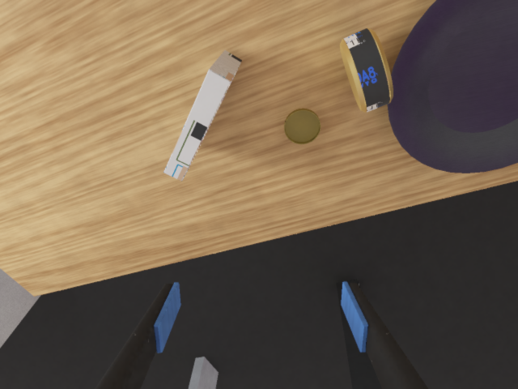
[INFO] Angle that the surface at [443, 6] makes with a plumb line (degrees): 71
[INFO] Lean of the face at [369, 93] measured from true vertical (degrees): 76
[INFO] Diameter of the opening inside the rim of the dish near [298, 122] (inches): 1.9
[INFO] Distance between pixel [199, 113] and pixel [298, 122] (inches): 6.1
